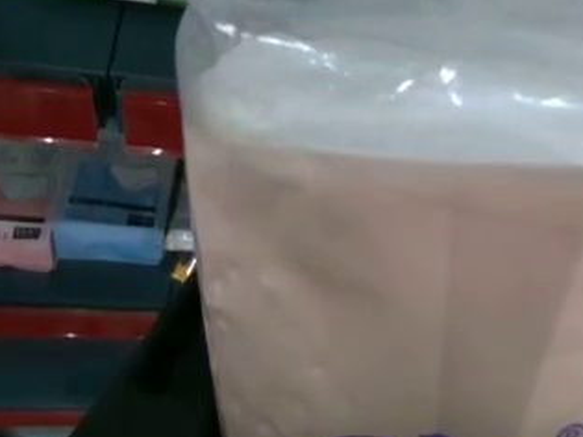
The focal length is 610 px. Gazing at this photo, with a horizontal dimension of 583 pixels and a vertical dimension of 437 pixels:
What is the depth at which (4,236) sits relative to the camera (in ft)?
2.38

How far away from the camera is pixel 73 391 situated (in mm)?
1016

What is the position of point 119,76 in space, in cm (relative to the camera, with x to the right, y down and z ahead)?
(-9.8, -8.2, 38.2)

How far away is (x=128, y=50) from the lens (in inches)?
15.42

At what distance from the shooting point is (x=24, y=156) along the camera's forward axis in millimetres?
760

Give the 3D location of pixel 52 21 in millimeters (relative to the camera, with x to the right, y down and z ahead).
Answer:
(-139, -117, 397)

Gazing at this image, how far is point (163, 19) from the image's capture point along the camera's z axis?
40.4 cm

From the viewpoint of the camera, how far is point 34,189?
74.7 cm

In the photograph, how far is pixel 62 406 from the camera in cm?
100.9

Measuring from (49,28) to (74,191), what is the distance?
377mm

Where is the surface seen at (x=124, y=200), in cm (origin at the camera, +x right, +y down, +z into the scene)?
(-18.7, -2.0, 74.9)

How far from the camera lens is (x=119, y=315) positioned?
735 mm

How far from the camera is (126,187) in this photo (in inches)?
29.76
